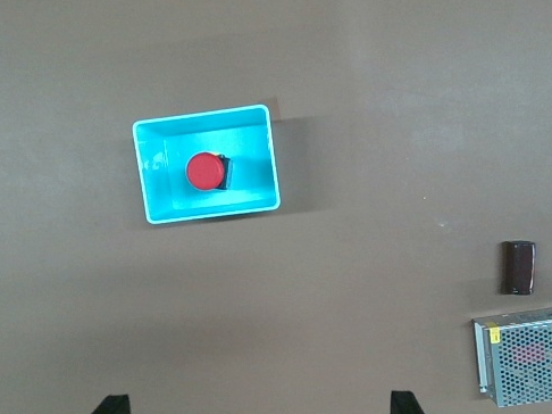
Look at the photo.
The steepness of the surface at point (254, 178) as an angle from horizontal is 1°.
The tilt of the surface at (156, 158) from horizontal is 84°.
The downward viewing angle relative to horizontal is 85°.
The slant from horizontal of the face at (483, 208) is 0°.
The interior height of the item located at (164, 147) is 69 mm.
